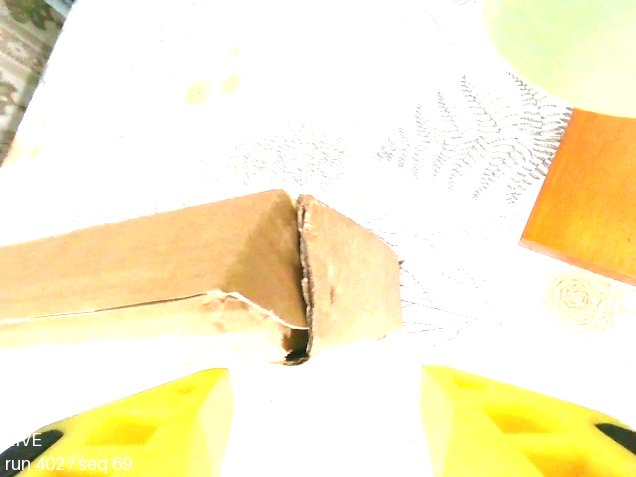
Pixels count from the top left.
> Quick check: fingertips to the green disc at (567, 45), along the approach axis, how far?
1.6 centimeters
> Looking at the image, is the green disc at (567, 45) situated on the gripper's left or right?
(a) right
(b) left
(a)
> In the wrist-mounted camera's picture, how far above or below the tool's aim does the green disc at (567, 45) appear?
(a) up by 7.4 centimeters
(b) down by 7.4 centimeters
(a)
